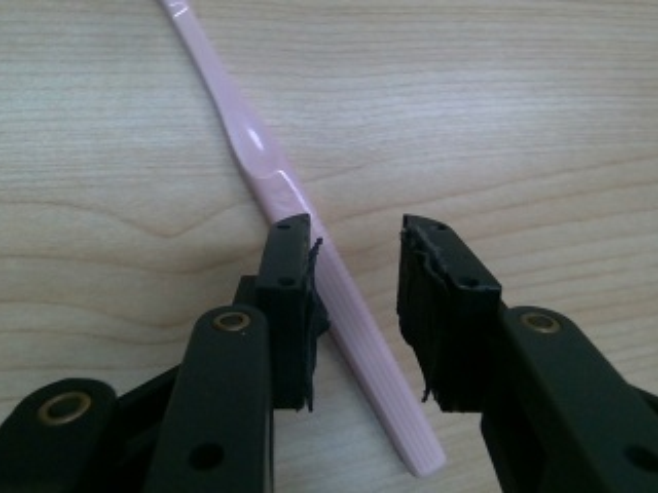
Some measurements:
Q: Is the toothbrush at x=346, y=305 less than 78 mm out from the lens? Answer yes or no.
A: No.
Q: Estimate how far the toothbrush at x=346, y=305 lies from the spot at pixel x=50, y=364 in the physical scene. Report lengths in millimetres.
A: It comes to 80 mm.
Q: Tell me the distance from the viewpoint to the spot at pixel x=274, y=327. Report lengths in millimetres.
A: Approximately 77 mm.
Q: What distance is the spot at pixel x=192, y=362 from the camera at? Report lengths in millimetres.
A: Approximately 62 mm.
